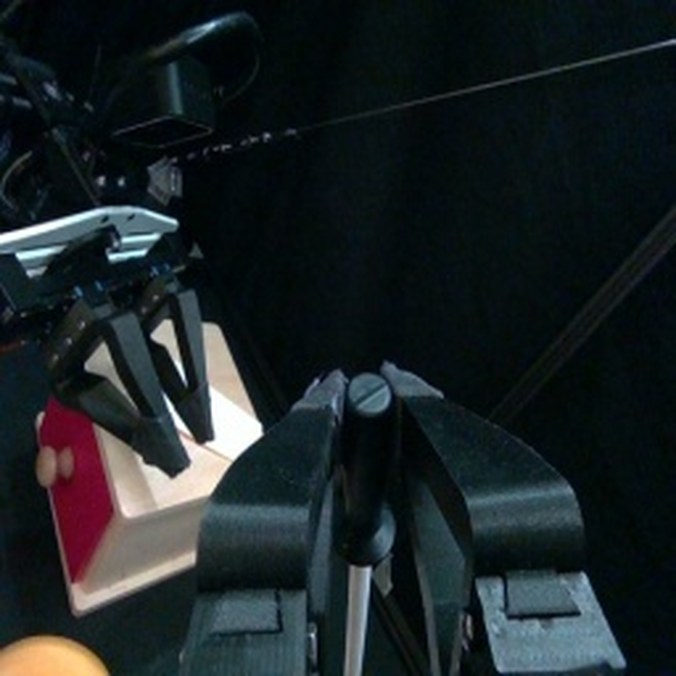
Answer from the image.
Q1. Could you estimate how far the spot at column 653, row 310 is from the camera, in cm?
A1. Somewhere near 35 cm.

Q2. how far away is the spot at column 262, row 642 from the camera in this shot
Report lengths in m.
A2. I'd say 0.07 m.

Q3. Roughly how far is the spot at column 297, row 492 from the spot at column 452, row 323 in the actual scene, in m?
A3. I'd say 0.40 m.

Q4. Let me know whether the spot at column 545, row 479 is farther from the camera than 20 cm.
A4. no

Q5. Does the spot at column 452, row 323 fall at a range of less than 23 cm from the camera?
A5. no

